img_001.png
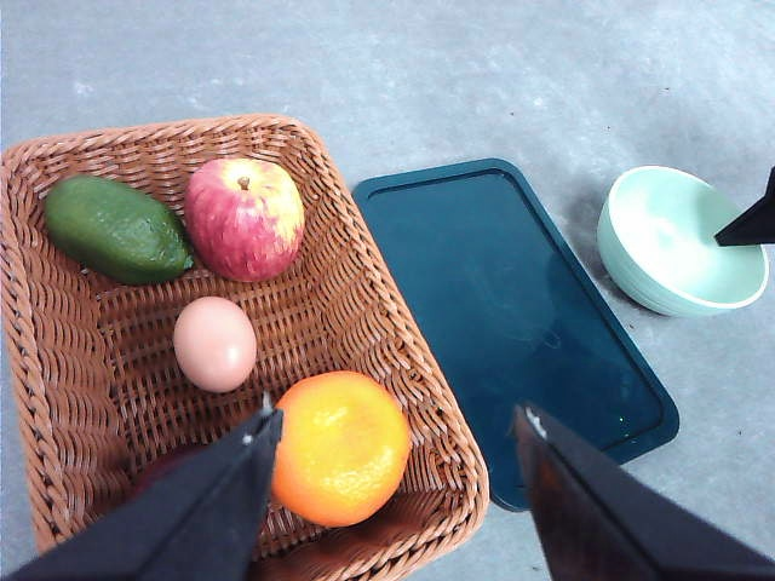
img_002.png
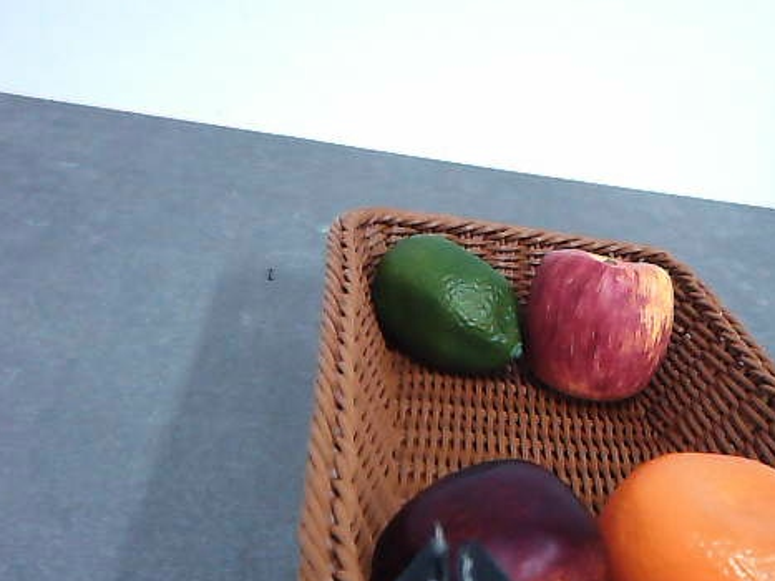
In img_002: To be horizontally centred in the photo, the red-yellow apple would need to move left.
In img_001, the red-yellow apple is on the left.
